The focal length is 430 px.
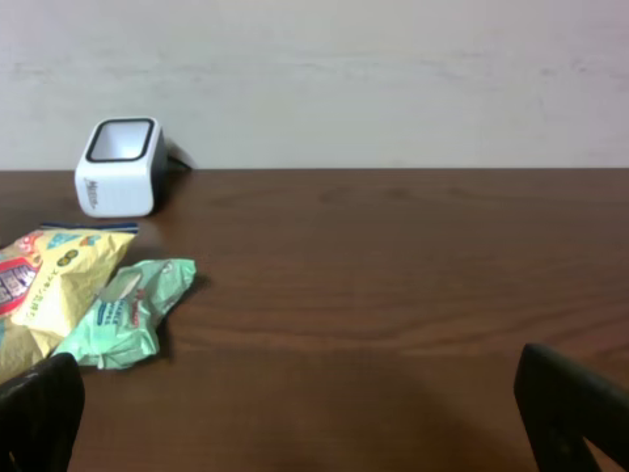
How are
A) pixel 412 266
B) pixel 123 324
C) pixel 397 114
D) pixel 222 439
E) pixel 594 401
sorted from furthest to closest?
pixel 397 114
pixel 412 266
pixel 123 324
pixel 222 439
pixel 594 401

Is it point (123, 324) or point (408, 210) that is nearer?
point (123, 324)

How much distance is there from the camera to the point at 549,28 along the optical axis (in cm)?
53.7

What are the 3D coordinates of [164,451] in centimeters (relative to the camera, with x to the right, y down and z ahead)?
(-9.1, 13.1, 25.3)

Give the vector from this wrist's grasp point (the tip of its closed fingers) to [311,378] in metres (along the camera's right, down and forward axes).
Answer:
(0.003, 0.066, 0.207)

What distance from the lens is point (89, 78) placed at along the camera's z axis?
21.86 inches

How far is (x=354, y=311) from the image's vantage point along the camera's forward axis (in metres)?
0.362

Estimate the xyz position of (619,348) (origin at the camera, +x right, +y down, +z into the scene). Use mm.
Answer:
(228, 84, 329)

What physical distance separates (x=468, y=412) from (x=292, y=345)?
129mm

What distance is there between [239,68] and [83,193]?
25.2cm

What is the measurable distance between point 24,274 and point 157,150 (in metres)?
0.226

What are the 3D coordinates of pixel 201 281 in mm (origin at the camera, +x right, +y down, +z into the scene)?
(-107, 43, 397)

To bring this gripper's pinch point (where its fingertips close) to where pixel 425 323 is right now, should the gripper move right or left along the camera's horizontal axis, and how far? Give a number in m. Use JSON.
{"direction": "right", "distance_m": 0.095}

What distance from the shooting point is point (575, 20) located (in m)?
0.533

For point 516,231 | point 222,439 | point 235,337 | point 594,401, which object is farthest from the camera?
point 516,231

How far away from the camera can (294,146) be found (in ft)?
2.002

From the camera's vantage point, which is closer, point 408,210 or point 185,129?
point 408,210

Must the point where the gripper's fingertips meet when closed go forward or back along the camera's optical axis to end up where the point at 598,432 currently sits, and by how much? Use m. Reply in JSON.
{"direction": "back", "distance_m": 0.022}

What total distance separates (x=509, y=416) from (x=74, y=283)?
336mm

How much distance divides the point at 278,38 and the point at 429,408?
0.459 meters

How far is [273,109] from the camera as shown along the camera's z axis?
58.2cm

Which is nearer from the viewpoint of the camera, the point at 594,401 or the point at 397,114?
the point at 594,401

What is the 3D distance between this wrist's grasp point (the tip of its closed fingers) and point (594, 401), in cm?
5.7

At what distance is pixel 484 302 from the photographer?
0.374 meters

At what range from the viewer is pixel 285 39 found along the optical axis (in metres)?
0.536

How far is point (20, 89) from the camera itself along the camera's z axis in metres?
0.562

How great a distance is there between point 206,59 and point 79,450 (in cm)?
46.6
